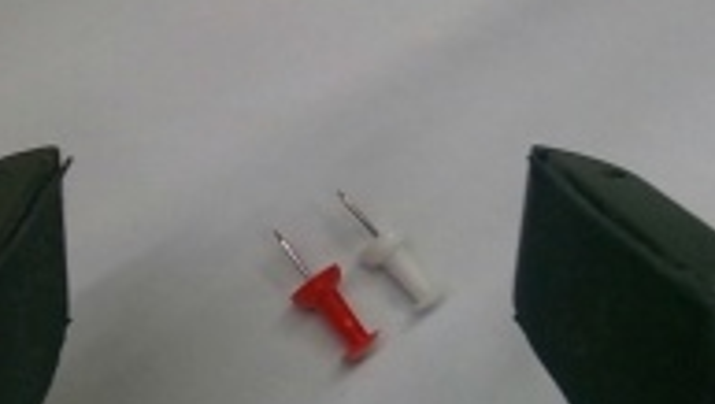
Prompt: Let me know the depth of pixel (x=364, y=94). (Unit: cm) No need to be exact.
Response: 15 centimetres

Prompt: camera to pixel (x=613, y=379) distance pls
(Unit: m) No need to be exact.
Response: 0.09 metres

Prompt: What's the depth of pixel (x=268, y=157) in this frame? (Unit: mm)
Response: 141 millimetres

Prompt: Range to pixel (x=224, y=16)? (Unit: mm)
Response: 154 millimetres

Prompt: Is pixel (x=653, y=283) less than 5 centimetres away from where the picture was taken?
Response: no

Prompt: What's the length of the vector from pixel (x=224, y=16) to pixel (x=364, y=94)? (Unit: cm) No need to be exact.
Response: 3 centimetres

